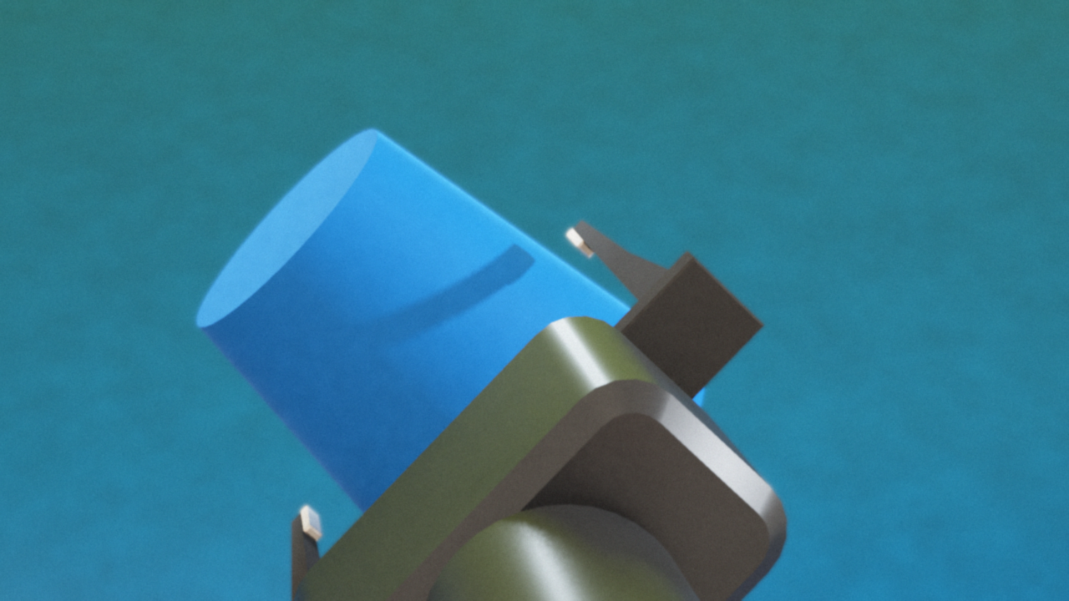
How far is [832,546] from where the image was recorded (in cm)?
204.9

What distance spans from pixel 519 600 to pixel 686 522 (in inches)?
1.85

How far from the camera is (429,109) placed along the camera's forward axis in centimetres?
266.8

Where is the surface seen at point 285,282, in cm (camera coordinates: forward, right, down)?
(43.1, -5.6, -0.4)

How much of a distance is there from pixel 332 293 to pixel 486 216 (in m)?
0.047

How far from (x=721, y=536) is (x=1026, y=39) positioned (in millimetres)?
2629

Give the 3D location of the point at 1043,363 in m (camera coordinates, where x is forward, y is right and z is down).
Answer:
(2.275, 0.599, 0.074)

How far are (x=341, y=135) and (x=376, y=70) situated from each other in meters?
0.165

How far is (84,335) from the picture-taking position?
2299 millimetres

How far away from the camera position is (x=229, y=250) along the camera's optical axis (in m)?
2.425

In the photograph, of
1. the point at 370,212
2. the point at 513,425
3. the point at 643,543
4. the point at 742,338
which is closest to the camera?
the point at 643,543

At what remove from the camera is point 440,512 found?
325mm

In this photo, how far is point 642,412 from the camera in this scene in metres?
0.311

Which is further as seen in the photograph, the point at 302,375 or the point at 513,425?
the point at 302,375

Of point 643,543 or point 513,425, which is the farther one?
point 513,425

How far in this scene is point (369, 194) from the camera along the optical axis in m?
0.437

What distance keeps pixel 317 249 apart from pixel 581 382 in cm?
12.7

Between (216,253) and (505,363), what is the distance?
2.021 meters

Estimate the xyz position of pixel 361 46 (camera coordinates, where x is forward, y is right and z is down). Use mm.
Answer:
(2791, -250, -367)

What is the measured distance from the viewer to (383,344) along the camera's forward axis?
0.434 meters

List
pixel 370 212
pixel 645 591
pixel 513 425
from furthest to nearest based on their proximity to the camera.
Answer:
pixel 370 212 → pixel 513 425 → pixel 645 591

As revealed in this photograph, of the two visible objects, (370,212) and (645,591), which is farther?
(370,212)

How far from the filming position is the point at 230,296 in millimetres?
450
